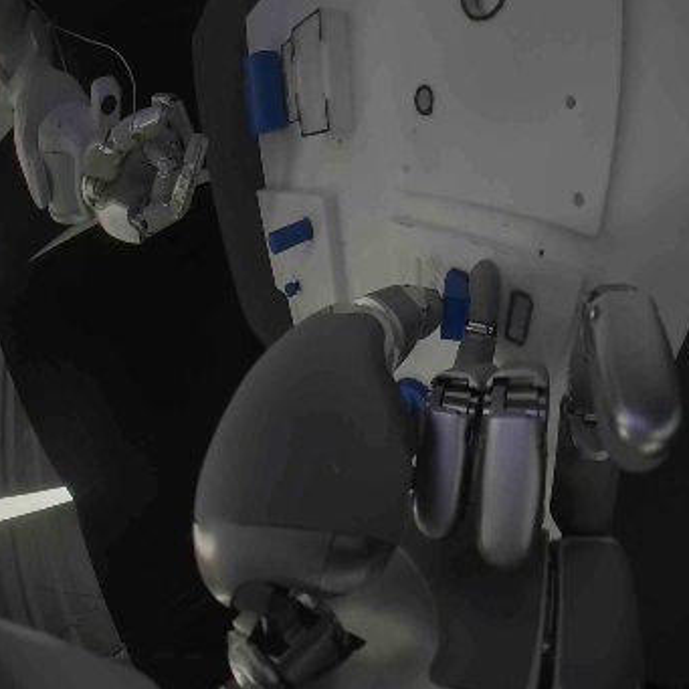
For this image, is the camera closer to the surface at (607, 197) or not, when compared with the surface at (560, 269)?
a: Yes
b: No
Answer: a
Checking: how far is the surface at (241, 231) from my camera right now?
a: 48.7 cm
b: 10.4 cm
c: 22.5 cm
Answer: a
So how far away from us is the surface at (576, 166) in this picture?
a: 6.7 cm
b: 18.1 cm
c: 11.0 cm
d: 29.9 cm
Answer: a
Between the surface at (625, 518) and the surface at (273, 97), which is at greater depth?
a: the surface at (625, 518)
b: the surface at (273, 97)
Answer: b
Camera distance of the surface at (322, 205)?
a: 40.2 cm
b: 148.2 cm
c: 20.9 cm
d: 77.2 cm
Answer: c
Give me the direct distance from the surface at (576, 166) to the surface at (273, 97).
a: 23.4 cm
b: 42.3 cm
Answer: a
